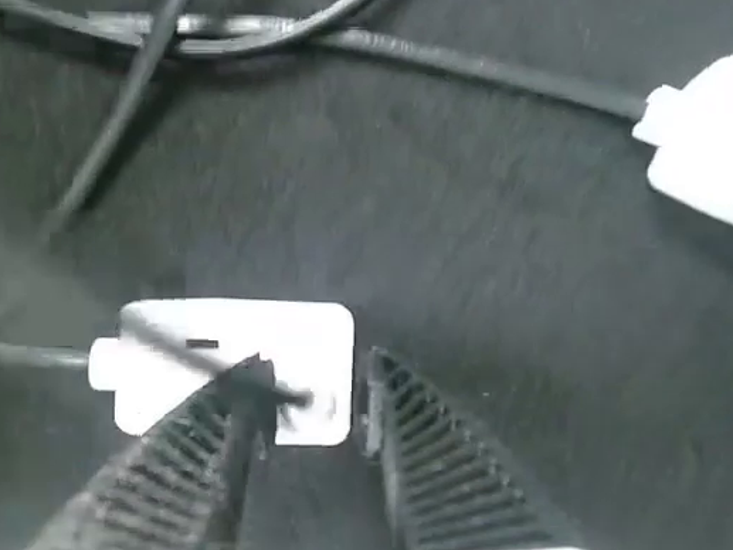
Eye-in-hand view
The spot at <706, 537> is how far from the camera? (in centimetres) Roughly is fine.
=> 16 centimetres
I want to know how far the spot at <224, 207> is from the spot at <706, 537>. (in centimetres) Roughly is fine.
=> 14 centimetres
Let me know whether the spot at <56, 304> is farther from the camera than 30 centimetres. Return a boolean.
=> false
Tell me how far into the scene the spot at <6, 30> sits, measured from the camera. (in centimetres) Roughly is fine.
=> 15 centimetres
